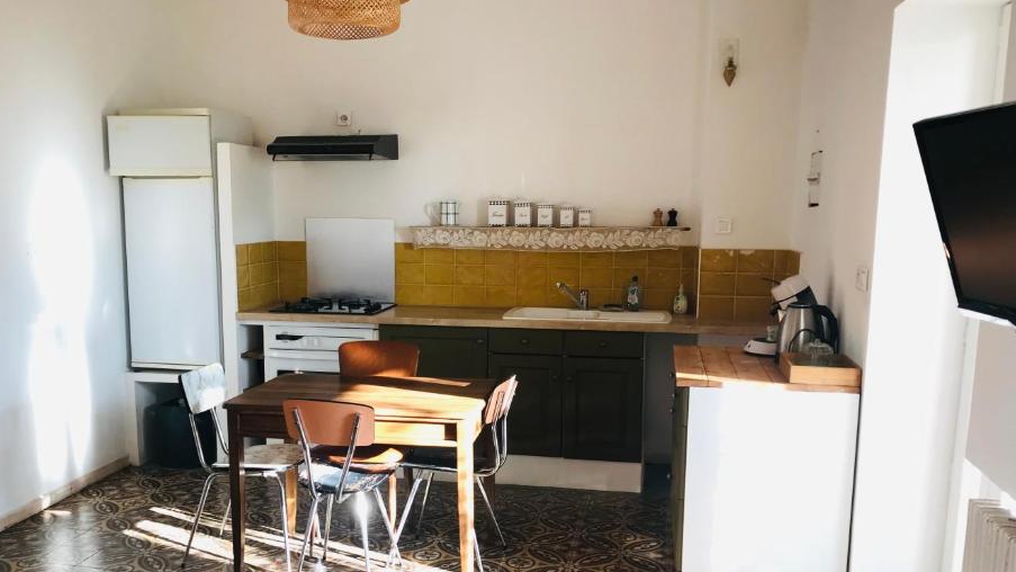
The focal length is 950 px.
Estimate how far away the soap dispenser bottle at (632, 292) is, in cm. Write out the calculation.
Edges: (633, 275), (633, 311)
Real span ~ 22.1 cm
Span in the image = 311 - 275 = 36 px
Depth = focal length * real span / span in the image = 950 * 22.1 / 36 = 583.2 cm
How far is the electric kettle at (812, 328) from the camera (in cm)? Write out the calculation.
Edges: (778, 331), (839, 330)
Real span ~ 25.3 cm
Span in the image = sqrt((839 - 778)**2 + (331 - 330)**2) = 61 px
Depth = focal length * real span / span in the image = 950 * 25.3 / 61 = 394.0 cm
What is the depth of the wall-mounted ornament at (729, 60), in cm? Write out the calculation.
Edges: (730, 40), (730, 87)
Real span ~ 26.1 cm
Span in the image = 87 - 40 = 47 px
Depth = focal length * real span / span in the image = 950 * 26.1 / 47 = 527.6 cm
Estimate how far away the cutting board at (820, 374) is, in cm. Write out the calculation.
Edges: (780, 368), (861, 373)
Real span ~ 31.3 cm
Span in the image = sqrt((861 - 780)**2 + (373 - 368)**2) = 81 px
Depth = focal length * real span / span in the image = 950 * 31.3 / 81 = 367.1 cm
